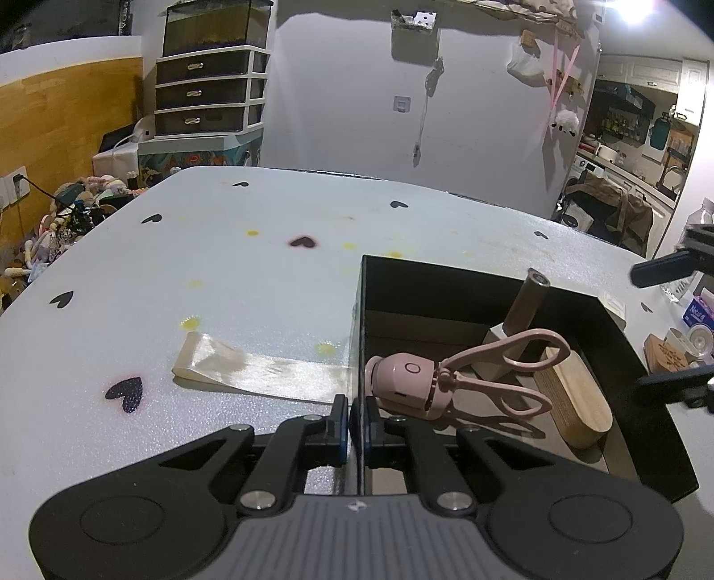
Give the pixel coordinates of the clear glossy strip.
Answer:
[259, 370]

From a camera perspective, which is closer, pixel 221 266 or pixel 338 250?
pixel 221 266

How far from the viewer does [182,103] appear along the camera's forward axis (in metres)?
0.751

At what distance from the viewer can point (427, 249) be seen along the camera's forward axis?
15.00 inches

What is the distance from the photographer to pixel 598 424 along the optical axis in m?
0.178

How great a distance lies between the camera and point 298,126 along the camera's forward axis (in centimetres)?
101.1

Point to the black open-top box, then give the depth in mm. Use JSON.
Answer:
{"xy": [621, 364], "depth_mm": 186}

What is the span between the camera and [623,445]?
165 mm

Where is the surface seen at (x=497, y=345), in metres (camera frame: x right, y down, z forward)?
(0.077, 0.011, 0.171)

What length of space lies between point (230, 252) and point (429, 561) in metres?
0.332

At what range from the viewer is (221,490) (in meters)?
0.066

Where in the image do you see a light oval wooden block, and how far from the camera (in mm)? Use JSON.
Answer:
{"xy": [576, 402], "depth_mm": 192}

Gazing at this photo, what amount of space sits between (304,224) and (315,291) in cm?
13.9

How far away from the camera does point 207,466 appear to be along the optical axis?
0.069 meters

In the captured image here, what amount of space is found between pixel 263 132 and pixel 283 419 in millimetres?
1162

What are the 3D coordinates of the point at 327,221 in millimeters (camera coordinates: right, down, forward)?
(-36, -129, 400)

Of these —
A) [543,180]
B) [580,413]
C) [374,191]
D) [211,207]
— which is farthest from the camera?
[543,180]

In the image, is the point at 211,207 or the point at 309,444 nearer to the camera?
the point at 309,444

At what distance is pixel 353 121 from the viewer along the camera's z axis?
991mm

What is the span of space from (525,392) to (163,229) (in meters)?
0.411
